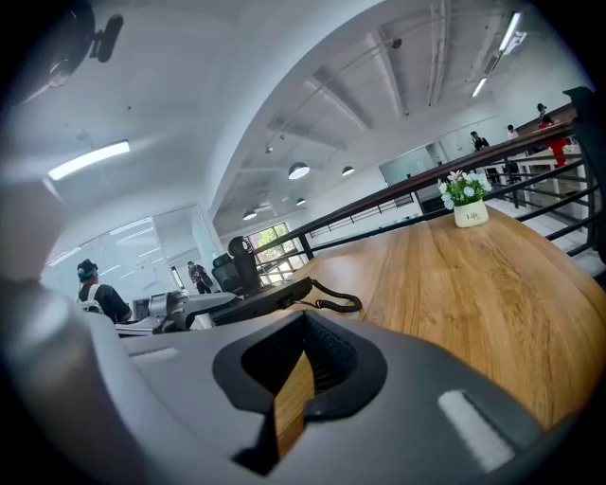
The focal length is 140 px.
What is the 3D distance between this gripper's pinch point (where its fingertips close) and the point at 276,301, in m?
0.14

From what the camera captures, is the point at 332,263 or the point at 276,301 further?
the point at 332,263

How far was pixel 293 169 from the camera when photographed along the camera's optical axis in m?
2.95

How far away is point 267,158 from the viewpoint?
13.261 ft

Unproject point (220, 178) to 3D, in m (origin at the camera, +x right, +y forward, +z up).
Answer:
(-1.343, 1.915, 0.940)

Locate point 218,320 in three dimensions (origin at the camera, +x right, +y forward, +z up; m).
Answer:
(-0.129, 0.173, -0.117)

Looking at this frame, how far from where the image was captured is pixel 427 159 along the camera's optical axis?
411.5 cm

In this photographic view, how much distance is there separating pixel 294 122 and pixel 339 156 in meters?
2.98

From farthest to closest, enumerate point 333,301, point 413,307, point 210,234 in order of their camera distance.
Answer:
point 210,234 → point 333,301 → point 413,307

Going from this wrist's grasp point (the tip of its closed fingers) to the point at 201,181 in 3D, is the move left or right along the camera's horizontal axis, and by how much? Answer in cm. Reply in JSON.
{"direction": "left", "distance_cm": 227.7}

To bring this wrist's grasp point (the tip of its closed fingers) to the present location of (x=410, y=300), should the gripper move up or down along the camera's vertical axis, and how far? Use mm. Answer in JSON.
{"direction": "down", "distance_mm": 71}

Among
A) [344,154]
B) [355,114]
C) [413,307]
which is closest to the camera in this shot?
[413,307]

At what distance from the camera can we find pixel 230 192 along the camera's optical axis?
4.64 m

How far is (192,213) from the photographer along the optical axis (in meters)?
2.55

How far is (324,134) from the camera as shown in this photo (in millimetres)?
4038

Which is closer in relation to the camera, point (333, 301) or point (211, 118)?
point (333, 301)

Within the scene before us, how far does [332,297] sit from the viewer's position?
0.41 meters

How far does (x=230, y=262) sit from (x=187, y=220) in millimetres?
1489

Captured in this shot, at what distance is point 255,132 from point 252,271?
150.5cm

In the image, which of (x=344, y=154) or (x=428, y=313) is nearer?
(x=428, y=313)

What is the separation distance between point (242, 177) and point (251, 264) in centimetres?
393.9

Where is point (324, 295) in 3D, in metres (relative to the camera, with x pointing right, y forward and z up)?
(0.053, 0.447, -0.179)

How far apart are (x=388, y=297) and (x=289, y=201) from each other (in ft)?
21.55

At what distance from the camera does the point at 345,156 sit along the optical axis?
212.47 inches

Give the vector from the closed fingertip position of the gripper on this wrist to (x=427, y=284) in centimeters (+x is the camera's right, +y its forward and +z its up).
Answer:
(26.9, 14.8, -4.5)

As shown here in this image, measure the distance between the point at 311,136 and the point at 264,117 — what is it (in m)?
3.44

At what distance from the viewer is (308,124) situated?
3.37m
